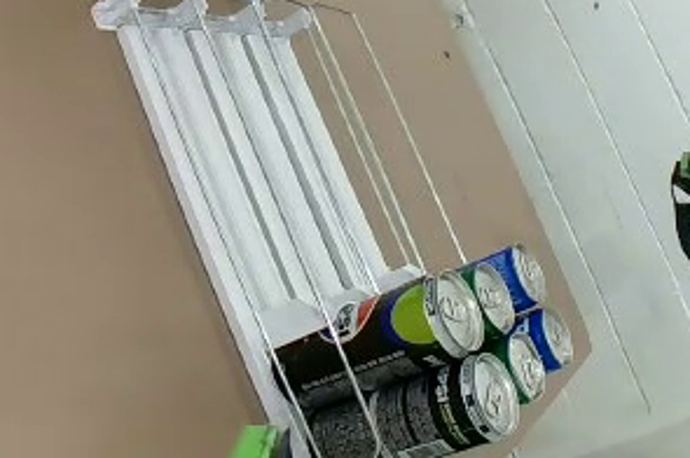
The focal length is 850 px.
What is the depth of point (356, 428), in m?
0.515
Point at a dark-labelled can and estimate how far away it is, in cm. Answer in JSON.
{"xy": [459, 407], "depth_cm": 48.7}
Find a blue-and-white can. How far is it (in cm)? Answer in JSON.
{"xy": [548, 332], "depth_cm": 64.1}
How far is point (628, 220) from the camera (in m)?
1.955
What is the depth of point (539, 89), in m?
2.036
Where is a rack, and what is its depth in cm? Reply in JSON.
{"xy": [225, 64], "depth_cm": 67.2}
